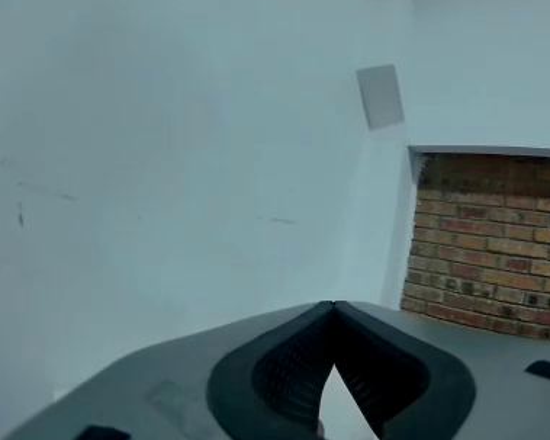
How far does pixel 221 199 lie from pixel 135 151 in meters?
0.160

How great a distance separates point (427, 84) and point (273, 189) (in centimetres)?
70.2

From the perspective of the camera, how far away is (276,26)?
393 mm

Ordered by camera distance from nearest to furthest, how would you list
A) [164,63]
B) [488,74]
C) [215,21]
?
1. [164,63]
2. [215,21]
3. [488,74]

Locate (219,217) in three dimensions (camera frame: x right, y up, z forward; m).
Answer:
(-0.100, 0.005, 0.403)

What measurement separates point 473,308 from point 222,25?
1.098 meters

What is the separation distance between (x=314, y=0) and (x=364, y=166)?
0.569 metres

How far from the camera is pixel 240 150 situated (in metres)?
0.407

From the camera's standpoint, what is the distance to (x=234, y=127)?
38.9 centimetres

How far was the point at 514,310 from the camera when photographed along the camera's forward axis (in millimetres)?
458

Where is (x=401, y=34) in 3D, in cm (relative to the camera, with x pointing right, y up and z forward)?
(42.6, 68.0, 54.1)

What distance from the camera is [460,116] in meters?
0.509

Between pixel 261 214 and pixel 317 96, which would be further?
pixel 317 96

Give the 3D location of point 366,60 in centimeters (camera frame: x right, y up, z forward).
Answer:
(29.2, 55.3, 59.2)

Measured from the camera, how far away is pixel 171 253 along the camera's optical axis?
35.2 centimetres

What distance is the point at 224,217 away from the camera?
408 mm

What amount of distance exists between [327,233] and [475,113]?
25.26 inches

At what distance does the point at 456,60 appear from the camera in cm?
49.9

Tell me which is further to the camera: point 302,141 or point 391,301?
point 391,301

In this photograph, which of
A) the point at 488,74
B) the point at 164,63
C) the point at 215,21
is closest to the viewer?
the point at 164,63

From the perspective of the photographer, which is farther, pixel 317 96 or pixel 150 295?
pixel 317 96

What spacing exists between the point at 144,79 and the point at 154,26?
0.088m

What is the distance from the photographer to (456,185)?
64.7 cm
